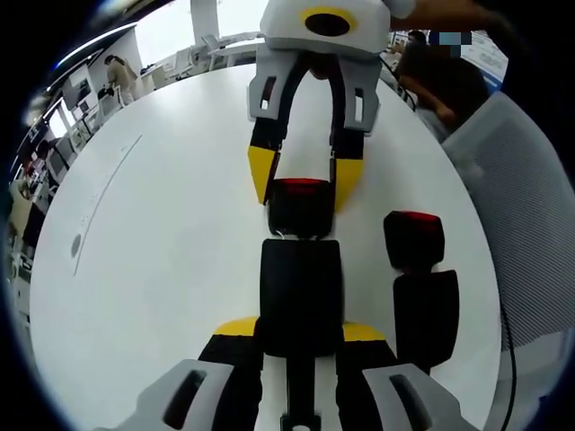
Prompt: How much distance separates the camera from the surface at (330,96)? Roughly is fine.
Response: 11in

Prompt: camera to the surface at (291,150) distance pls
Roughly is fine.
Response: 8in

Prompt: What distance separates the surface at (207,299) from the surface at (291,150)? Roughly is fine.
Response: 7in

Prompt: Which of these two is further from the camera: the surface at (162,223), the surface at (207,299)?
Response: The surface at (162,223)

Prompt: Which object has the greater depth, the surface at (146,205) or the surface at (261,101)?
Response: The surface at (146,205)

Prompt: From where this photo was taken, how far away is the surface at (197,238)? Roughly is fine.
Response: 6in

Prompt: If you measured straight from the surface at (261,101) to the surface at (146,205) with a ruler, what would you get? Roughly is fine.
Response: 7in

